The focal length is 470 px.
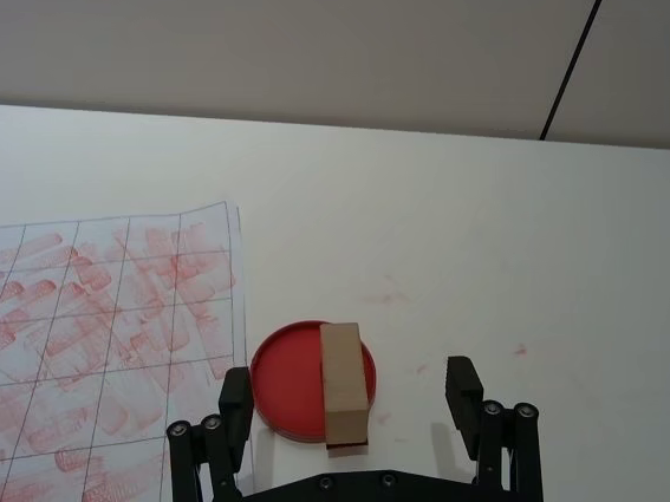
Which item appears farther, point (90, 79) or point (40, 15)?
point (90, 79)

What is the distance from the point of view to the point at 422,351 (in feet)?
0.858

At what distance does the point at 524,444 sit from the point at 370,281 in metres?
0.164

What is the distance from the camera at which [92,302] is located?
270 millimetres

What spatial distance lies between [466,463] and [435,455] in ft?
0.048

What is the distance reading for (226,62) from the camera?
37.2 cm

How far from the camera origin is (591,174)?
37.1 cm

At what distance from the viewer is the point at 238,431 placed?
5.93 inches

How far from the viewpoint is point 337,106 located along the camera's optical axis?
39.5cm

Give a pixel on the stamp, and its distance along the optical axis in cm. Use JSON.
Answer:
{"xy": [344, 380], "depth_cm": 20.4}

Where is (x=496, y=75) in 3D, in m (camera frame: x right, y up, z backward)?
(0.126, 0.138, -0.363)

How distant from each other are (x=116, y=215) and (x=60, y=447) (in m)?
0.157

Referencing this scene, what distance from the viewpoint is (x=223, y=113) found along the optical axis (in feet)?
1.333

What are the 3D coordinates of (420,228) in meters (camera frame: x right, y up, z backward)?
(0.060, 0.016, -0.327)

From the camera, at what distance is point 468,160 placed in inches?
14.76

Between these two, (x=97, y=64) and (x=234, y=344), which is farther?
(x=97, y=64)

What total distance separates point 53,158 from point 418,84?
289 millimetres
